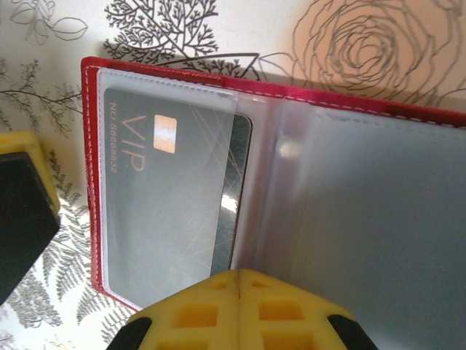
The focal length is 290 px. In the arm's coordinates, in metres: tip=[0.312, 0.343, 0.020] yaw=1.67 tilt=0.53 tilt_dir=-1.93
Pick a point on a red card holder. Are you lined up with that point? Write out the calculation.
Red card holder: pixel (93, 182)
Going straight down, the gripper lands at: (245, 275)
Error right in the picture ≈ -0.070 m
Error up in the picture ≈ 0.027 m
Picture right, in the arm's axes = (cos(yaw), sin(yaw)) = (cos(1.67), sin(1.67)) = (-0.099, 0.995)
Picture up, in the arm's axes = (-sin(yaw), cos(yaw)) = (-0.995, -0.099)
Move = error right × picture right + error up × picture up = -0.070 × (-0.099, 0.995) + 0.027 × (-0.995, -0.099) = (-0.020, -0.072) m
Goal = tip + move = (0.312, 0.343) + (-0.020, -0.072) = (0.292, 0.271) m
Length of the move = √((-0.020)² + (-0.072)²) = 0.075 m
Lined up (within 0.02 m)? 0.075 ≥ 0.02, so no
